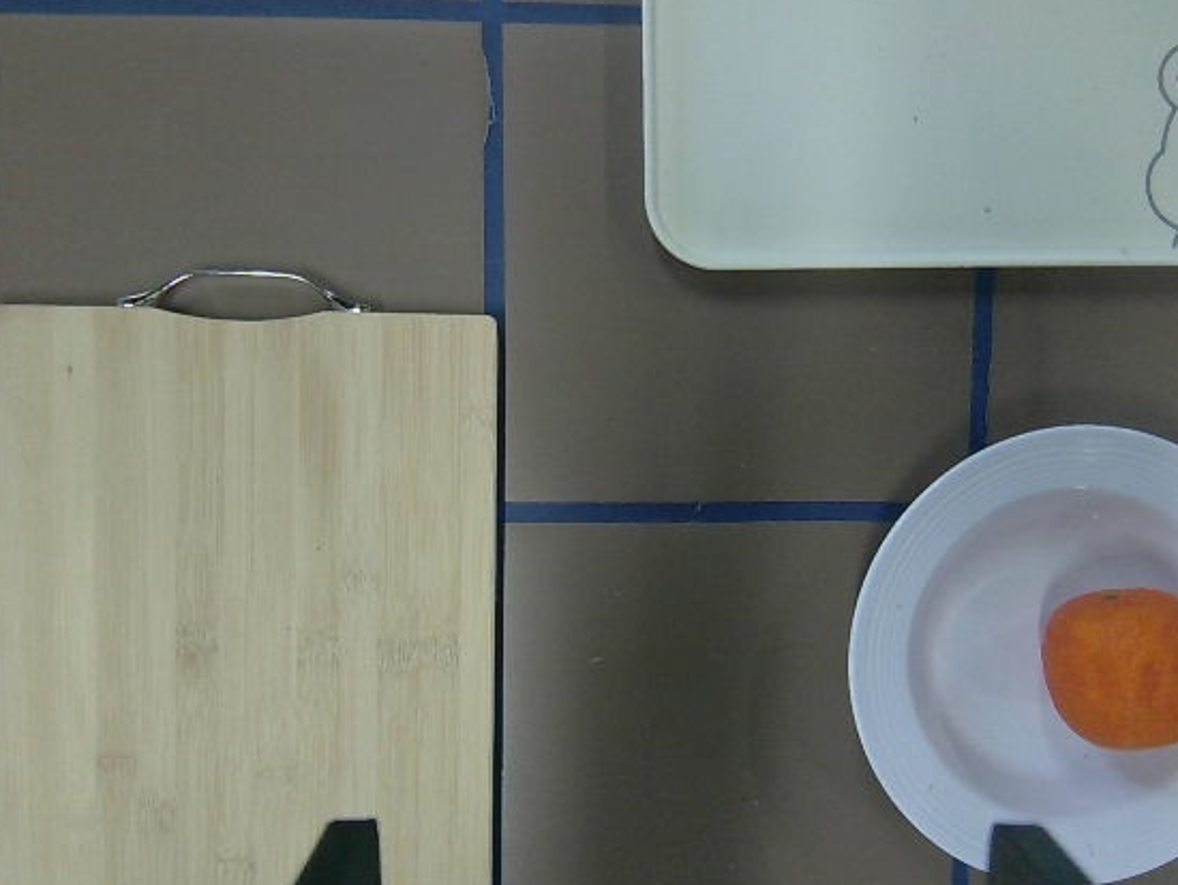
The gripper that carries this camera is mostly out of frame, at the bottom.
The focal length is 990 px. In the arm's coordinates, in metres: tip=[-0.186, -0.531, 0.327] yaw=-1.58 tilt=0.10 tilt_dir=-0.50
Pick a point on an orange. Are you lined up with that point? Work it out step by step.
Orange: pixel (1131, 673)
Where the gripper would land: (592, 605)
Error right in the image ~ 0.233 m
Error up in the image ~ -0.029 m
Image right, in the arm's axes = (cos(yaw), sin(yaw)) = (cos(-1.58), sin(-1.58)) = (-0.009, -1.000)
Image up, in the arm's axes = (-sin(yaw), cos(yaw)) = (1.000, -0.009)
Move = error right * image right + error up * image up = 0.233 * (-0.009, -1.000) + (-0.029) * (1.000, -0.009) = (-0.031, -0.233) m
Target = tip + move = (-0.186, -0.531) + (-0.031, -0.233) = (-0.217, -0.764) m
Length of the move = sqrt((-0.031)**2 + (-0.233)**2) = 0.235 m
Lined up (within 0.02 m)? 0.235 >= 0.02, so no
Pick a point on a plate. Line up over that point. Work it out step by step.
Plate: pixel (1054, 513)
Where the gripper would land: (592, 605)
Error right in the image ~ 0.223 m
Error up in the image ~ 0.040 m
Image right, in the arm's axes = (cos(yaw), sin(yaw)) = (cos(-1.58), sin(-1.58)) = (-0.009, -1.000)
Image up, in the arm's axes = (-sin(yaw), cos(yaw)) = (1.000, -0.009)
Move = error right * image right + error up * image up = 0.223 * (-0.009, -1.000) + 0.040 * (1.000, -0.009) = (0.038, -0.223) m
Target = tip + move = (-0.186, -0.531) + (0.038, -0.223) = (-0.148, -0.754) m
Length of the move = sqrt(0.038**2 + (-0.223)**2) = 0.226 m
Lined up before moving (within 0.02 m)? 0.226 >= 0.02, so no
